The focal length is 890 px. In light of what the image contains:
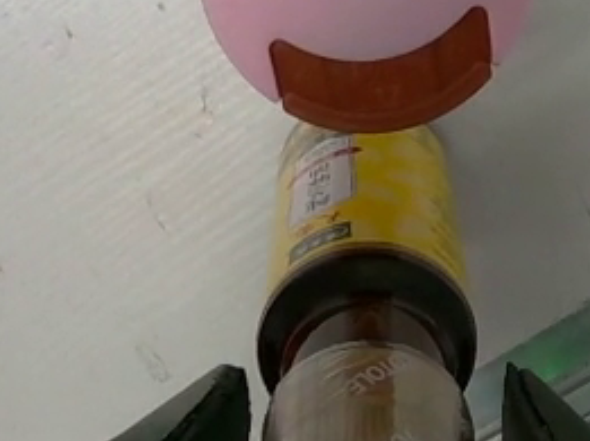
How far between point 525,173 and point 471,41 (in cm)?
12.3

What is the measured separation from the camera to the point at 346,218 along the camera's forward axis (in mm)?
155

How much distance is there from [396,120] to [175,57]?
119 millimetres

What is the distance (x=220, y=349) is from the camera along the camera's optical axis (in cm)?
26.6

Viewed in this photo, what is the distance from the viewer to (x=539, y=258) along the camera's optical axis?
0.25 m

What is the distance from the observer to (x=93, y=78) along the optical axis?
9.46 inches

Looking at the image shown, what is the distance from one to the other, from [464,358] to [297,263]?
0.03 meters

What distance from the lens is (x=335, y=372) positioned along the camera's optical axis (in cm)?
11.6

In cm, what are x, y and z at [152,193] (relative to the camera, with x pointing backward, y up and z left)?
(-25.0, 0.7, 3.8)

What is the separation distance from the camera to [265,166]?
245 mm

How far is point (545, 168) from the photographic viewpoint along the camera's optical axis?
24.0 cm

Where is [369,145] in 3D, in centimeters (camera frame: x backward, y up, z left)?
(-18.8, 1.6, -1.6)

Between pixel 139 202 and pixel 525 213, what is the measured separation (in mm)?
107

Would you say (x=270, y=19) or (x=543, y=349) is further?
(x=543, y=349)

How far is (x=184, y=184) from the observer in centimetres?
24.8

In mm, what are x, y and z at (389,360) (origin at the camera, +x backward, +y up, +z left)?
(-116, -19, -13)

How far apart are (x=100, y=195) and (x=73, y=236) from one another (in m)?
0.01

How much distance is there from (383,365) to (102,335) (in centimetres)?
16.6

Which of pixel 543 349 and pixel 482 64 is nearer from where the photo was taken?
pixel 482 64

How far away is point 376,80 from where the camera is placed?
0.13 meters
